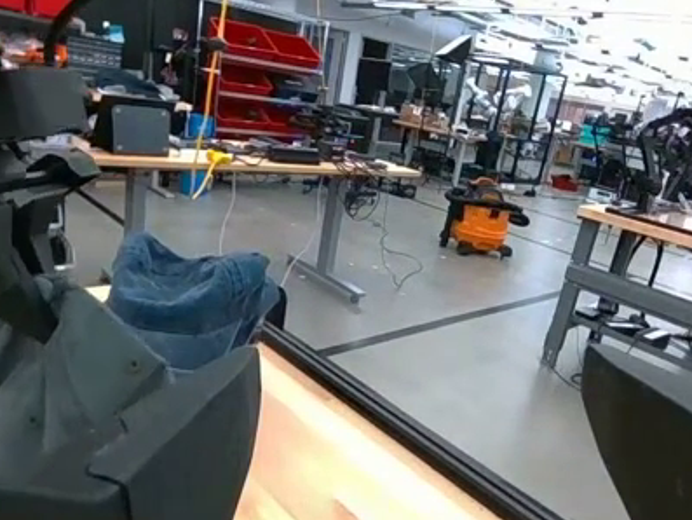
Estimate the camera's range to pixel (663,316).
8.2ft
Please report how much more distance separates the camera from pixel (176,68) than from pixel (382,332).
5.9ft
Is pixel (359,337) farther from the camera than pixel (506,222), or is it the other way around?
pixel (506,222)
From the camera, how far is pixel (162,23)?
15.5ft
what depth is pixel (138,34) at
15.2ft
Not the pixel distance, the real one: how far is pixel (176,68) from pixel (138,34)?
1.3ft
